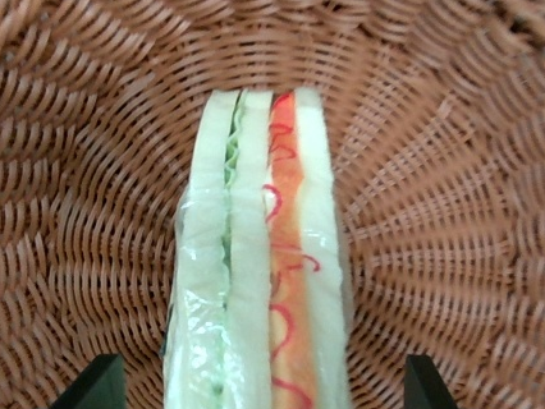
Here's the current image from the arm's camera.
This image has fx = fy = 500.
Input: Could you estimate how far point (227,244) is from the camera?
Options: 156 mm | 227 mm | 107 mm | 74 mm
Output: 156 mm
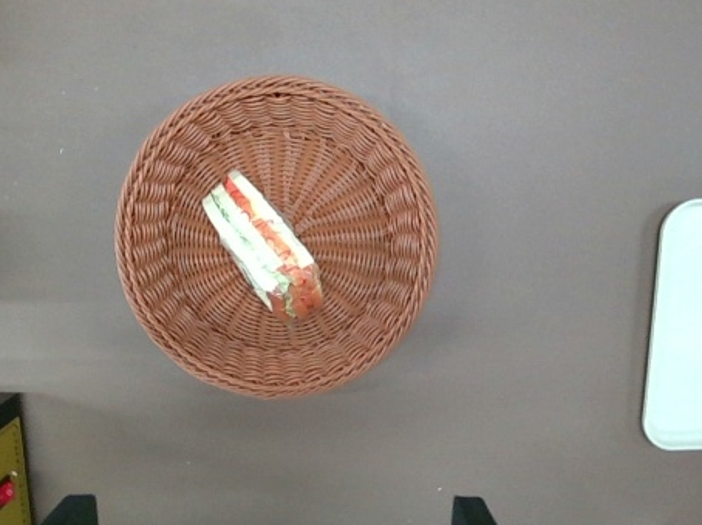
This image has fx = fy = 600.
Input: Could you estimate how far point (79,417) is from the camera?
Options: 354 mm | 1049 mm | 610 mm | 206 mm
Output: 610 mm
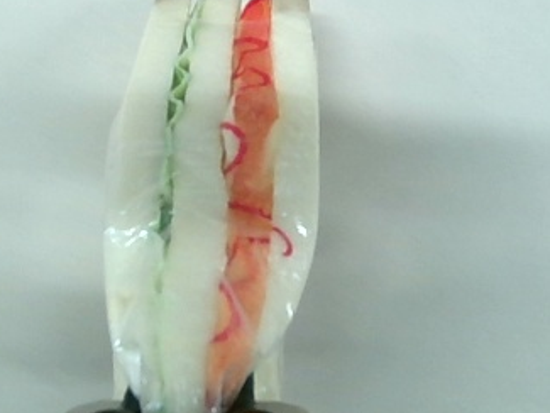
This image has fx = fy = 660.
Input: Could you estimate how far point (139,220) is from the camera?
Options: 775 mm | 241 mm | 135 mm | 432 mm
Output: 135 mm
